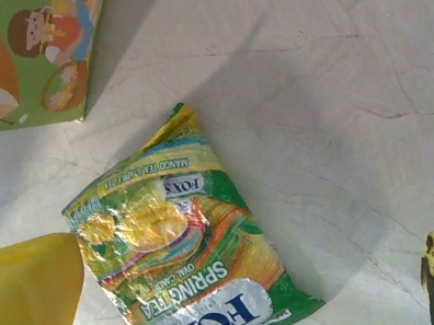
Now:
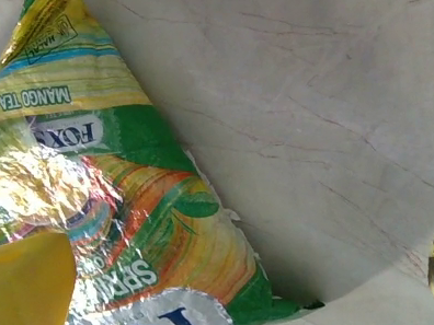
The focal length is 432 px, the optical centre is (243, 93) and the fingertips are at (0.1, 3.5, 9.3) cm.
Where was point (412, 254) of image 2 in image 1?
[372, 257]
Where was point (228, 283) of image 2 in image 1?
[269, 275]
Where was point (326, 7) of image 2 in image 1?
[318, 120]
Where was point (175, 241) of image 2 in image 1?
[239, 247]
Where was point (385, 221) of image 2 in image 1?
[355, 237]
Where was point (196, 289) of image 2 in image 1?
[251, 279]
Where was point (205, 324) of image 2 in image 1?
[254, 306]
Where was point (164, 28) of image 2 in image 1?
[235, 133]
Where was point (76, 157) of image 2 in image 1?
[187, 197]
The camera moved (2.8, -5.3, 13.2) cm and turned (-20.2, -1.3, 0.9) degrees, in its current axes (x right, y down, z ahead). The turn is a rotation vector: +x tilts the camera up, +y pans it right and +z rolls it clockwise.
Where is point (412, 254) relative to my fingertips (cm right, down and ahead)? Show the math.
In image 1: (372, 257)
Lens distortion: small
With the camera's turn undone = (372, 257) rotated by (20.2, 1.3, -0.9) degrees = (375, 96)
Disparity in y = 96 - 254 = -158 px
Pixels from centre = 96 - 93 = 3 px
Depth = (focal length * move down - pixels from centre * move ahead) / disparity = (432 * (-5.3) - 3 * 13.2) / (-158) = (-2289.6 - 39.6) / (-158) = -2329.2 / (-158) = 14.7 cm
Right of the camera = (x - centre x) * depth / focal length = (412 - 243) * 14.7 / 432 = 5.8 cm
Down from the camera = (y - centre y) * depth / focal length = (254 - 93) * 14.7 / 432 = 5.5 cm
From the fingertips = (right, down, depth) - fingertips = (5.8, 5.5, 14.7) - (0.1, 3.5, 9.3) = (5.7, 2.0, 5.4) cm
Would the fingertips close on that exact spot? no
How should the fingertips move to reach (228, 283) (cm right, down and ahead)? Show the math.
In image 1: (269, 275)
Lens distortion: small
With the camera's turn undone = (269, 275) rotated by (20.2, 1.3, -0.9) degrees = (278, 113)
Disparity in y = 113 - 283 = -170 px
Pixels from centre = 113 - 93 = 20 px
Depth = (focal length * move down - pixels from centre * move ahead) / disparity = (432 * (-5.3) - 20 * 13.2) / (-170) = (-2289.6 - 264) / (-170) = -2553.6 / (-170) = 15.0 cm
Right of the camera = (x - centre x) * depth / focal length = (228 - 243) * 15.0 / 432 = -0.5 cm
Down from the camera = (y - centre y) * depth / focal length = (283 - 93) * 15.0 / 432 = 6.6 cm
From the fingertips = (right, down, depth) - fingertips = (-0.5, 6.6, 15.0) - (0.1, 3.5, 9.3) = (-0.6, 3.1, 5.7) cm
Would the fingertips close on that exact spot? no
